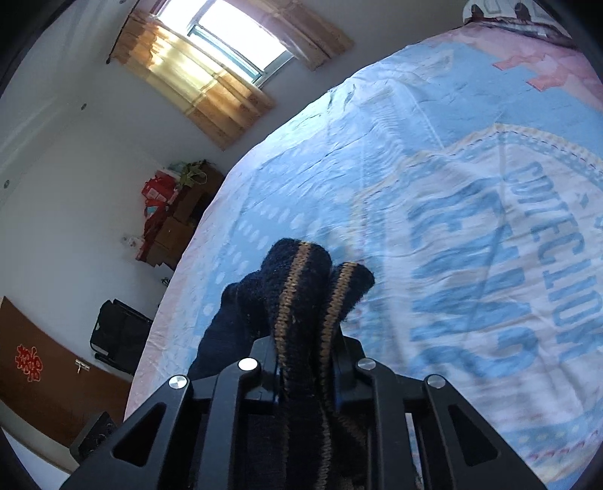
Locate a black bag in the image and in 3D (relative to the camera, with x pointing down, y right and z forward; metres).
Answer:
(121, 332), at (0.654, -1.615, 1.504)

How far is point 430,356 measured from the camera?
0.438 ft

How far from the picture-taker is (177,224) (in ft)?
6.042

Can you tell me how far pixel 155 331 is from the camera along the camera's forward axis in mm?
635

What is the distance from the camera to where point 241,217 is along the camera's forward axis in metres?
0.569

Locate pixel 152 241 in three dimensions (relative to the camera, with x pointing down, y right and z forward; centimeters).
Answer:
(-14.6, -130.6, 169.3)

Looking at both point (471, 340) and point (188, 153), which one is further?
point (188, 153)

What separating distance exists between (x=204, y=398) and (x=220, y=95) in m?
2.219

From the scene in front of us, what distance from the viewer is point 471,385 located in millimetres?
101

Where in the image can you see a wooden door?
(45, 377)

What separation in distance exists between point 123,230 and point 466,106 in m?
2.679

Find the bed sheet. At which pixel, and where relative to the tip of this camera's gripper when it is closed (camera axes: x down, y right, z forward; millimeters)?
[433, 189], offset (-105, 127, 64)

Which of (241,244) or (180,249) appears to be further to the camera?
(180,249)

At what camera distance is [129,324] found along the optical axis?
5.209 ft

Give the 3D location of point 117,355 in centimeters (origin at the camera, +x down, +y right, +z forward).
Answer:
(84.9, -163.1, 140.5)

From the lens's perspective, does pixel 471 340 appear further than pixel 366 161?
No

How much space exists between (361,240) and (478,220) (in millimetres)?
119

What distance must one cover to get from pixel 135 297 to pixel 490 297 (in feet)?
8.294

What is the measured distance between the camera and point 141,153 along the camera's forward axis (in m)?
2.102

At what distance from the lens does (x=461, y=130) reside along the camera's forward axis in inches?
7.72
